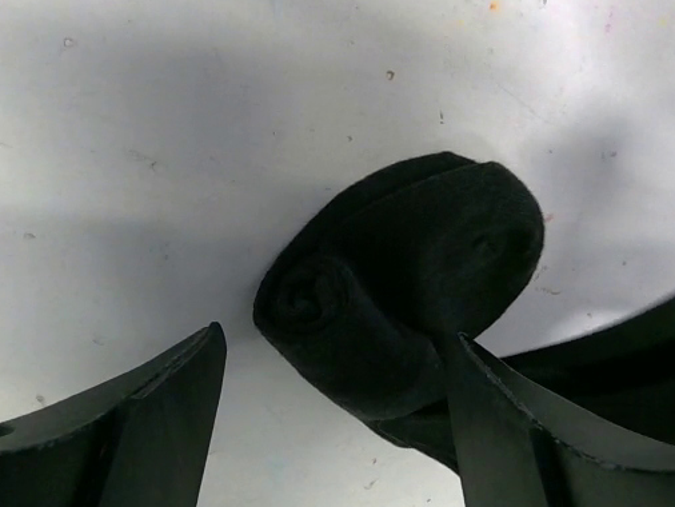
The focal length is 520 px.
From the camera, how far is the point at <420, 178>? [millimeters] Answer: About 182 mm.
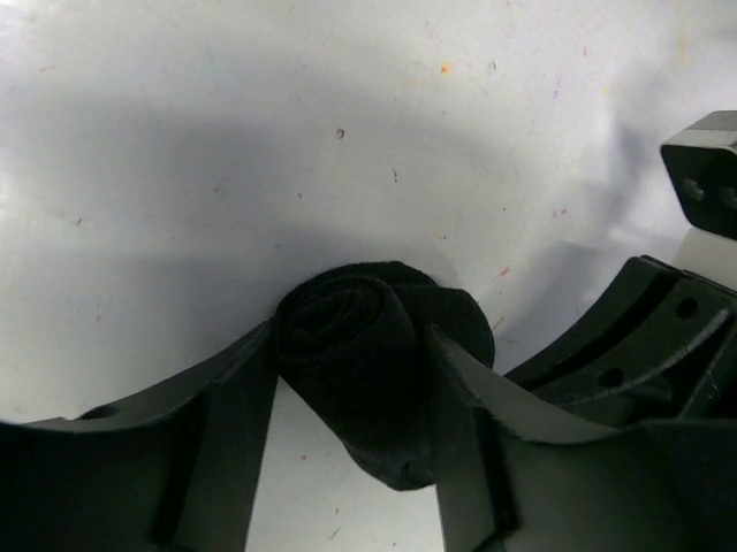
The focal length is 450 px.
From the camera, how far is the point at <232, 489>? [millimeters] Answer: About 99 mm.
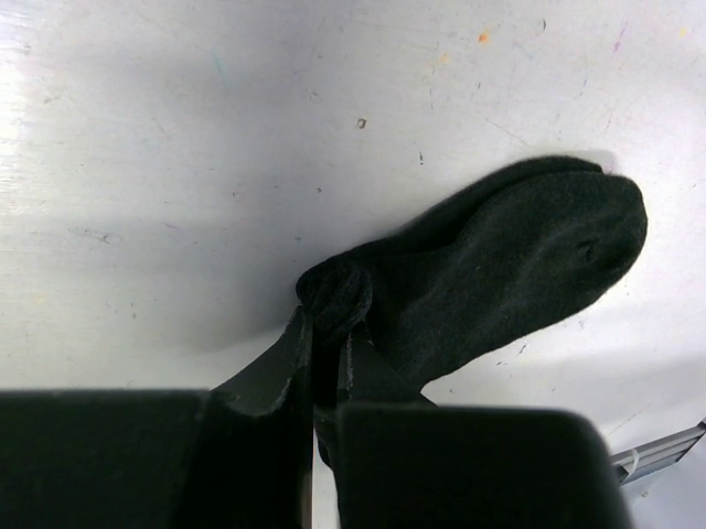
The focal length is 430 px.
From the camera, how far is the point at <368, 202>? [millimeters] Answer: About 141 mm.
